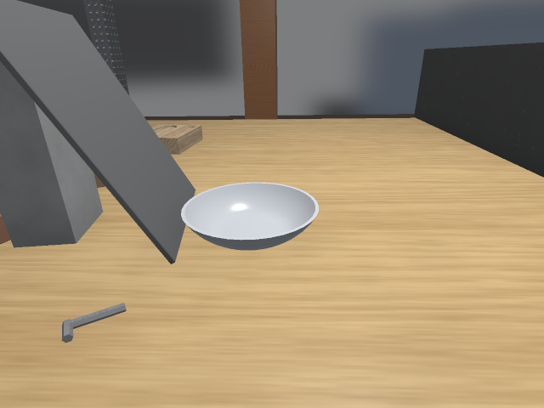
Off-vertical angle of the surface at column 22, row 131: 0 degrees
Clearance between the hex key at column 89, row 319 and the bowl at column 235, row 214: 70 mm
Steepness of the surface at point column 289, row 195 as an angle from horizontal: 54 degrees
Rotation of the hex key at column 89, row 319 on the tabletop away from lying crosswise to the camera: 30 degrees
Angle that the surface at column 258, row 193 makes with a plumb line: 39 degrees
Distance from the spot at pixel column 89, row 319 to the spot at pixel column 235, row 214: 162 mm
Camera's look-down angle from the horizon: 24 degrees
